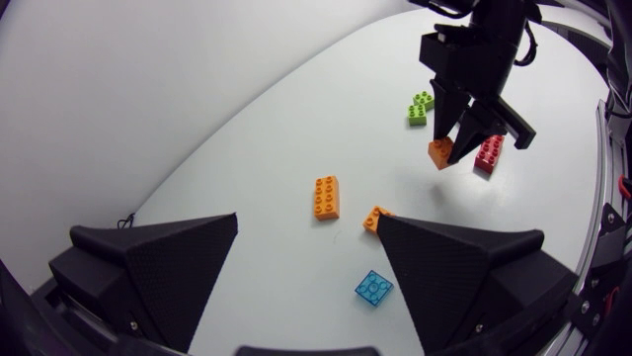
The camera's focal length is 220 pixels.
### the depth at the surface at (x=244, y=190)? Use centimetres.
43.9 centimetres

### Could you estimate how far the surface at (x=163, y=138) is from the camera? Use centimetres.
61.6 centimetres

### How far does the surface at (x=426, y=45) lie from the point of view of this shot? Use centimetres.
15.3 centimetres

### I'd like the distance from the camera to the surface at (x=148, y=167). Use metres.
0.623 metres

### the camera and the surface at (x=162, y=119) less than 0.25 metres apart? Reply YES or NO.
NO

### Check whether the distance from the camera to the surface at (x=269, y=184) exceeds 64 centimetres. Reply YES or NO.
NO

